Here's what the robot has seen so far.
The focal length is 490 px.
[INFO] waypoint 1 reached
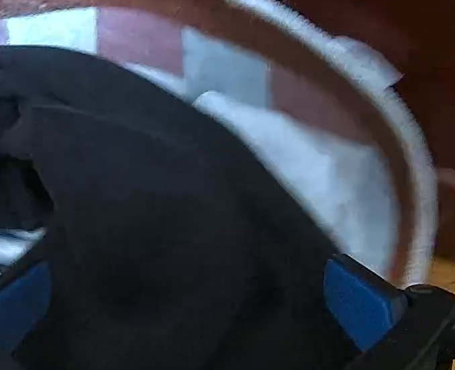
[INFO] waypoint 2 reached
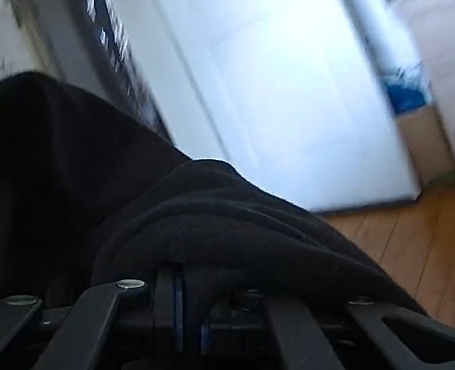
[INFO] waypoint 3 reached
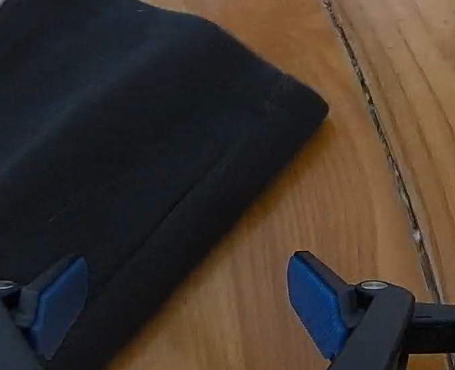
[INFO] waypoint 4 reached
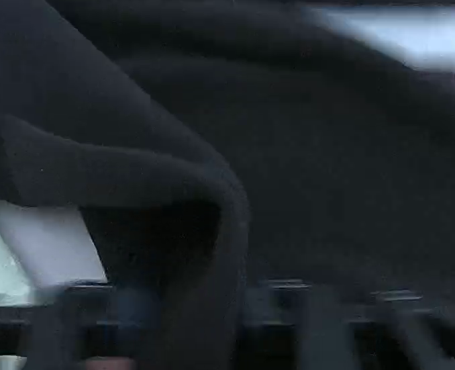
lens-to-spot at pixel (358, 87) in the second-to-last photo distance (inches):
7.6
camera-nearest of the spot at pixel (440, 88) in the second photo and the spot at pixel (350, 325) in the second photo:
spot at pixel (350, 325) in the second photo
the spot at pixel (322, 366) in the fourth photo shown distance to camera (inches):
2.7
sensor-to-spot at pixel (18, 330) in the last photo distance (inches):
3.1
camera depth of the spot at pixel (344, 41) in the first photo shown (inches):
9.8
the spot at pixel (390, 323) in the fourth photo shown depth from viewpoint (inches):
3.3
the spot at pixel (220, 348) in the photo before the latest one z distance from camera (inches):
6.5
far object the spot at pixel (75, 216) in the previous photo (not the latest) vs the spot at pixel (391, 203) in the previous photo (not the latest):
spot at pixel (75, 216) in the previous photo (not the latest)
